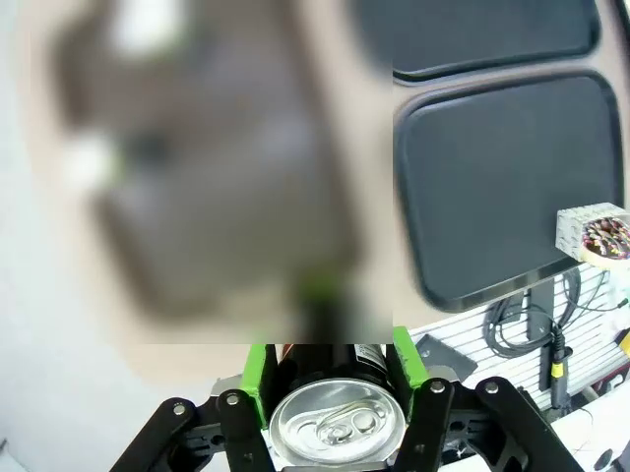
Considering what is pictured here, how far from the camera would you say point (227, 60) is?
0.327 metres

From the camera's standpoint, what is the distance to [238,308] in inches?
16.64

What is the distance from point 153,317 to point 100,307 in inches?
3.32

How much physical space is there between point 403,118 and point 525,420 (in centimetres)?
32.6

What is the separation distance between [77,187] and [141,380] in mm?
301

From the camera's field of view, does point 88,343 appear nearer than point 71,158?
No

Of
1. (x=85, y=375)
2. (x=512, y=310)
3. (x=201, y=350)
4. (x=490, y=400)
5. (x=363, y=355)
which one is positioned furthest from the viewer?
(x=512, y=310)

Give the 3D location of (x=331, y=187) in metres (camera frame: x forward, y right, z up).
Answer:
(0.375, 0.017, 0.057)

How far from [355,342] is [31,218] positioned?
0.484 meters

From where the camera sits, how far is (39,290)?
42.3cm

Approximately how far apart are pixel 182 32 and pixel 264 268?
280mm

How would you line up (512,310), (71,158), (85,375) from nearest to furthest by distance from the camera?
1. (71,158)
2. (85,375)
3. (512,310)

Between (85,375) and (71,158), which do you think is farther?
(85,375)

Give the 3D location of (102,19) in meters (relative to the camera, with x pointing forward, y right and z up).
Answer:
(0.298, -0.242, 0.253)

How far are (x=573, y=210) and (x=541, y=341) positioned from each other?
1.298ft

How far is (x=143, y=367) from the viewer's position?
1.525ft

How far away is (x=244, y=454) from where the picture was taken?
7.9cm

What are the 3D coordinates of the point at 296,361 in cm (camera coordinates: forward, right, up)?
(12.4, -0.7, -4.4)

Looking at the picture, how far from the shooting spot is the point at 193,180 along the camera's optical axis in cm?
36.9

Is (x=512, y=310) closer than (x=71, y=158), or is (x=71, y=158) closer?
(x=71, y=158)

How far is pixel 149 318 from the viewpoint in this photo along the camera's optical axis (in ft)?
1.413

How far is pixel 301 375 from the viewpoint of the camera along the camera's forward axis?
0.116 m

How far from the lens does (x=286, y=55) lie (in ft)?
1.073
